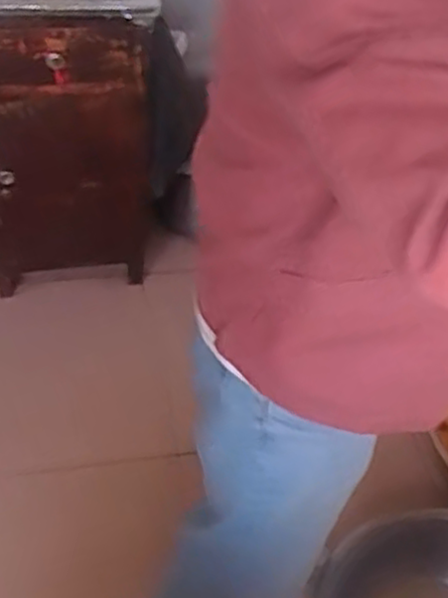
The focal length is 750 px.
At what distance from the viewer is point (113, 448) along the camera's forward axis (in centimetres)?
178.8

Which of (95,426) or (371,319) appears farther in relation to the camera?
(95,426)

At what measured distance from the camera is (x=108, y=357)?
77.97 inches

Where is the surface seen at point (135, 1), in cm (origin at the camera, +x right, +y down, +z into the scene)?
(-18.4, -61.9, 155.9)

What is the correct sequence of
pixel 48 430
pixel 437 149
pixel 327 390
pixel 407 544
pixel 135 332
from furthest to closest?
pixel 135 332 > pixel 48 430 > pixel 407 544 > pixel 327 390 > pixel 437 149

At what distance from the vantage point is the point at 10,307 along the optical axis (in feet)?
6.867

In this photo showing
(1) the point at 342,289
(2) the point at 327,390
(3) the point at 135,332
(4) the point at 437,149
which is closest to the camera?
(4) the point at 437,149

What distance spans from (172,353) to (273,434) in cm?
110.4

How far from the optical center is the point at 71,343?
6.611 ft

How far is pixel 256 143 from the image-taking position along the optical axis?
2.180 feet

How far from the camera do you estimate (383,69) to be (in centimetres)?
43.7

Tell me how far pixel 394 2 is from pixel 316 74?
61 mm

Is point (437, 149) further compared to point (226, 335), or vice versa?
point (226, 335)

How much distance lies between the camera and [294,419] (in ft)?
2.790

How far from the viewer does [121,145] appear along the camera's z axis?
1.768 metres

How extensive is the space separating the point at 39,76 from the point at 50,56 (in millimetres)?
62

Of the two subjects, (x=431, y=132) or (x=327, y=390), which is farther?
(x=327, y=390)

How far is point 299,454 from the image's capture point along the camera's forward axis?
34.32 inches

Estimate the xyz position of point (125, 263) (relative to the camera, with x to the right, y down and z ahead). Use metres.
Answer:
(-0.274, -0.099, 2.102)

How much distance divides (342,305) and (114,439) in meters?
1.213

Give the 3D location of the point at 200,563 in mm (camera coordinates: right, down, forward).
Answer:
(-34, 385, 1101)

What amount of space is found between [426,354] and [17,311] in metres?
1.572

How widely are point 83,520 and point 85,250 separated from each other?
713 mm
